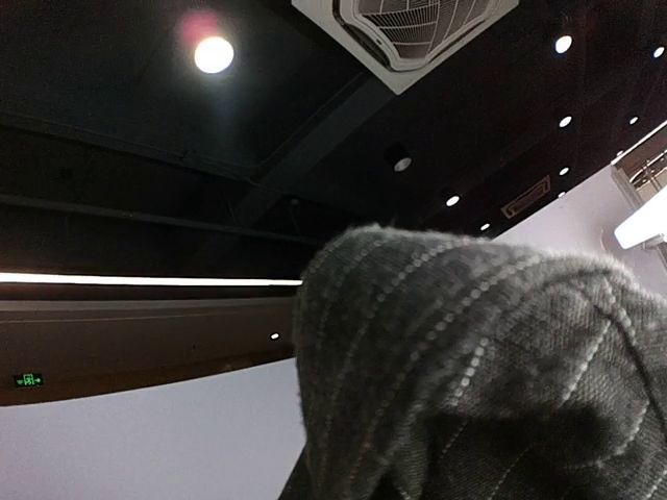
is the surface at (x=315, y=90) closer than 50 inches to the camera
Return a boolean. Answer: false
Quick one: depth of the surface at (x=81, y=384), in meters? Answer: 2.404 meters
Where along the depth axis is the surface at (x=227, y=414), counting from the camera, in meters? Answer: 0.784 meters
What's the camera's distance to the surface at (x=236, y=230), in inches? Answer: 107.2 inches
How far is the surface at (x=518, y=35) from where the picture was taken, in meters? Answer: 2.009 meters
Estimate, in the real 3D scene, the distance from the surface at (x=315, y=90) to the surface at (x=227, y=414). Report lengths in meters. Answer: 1.935 meters
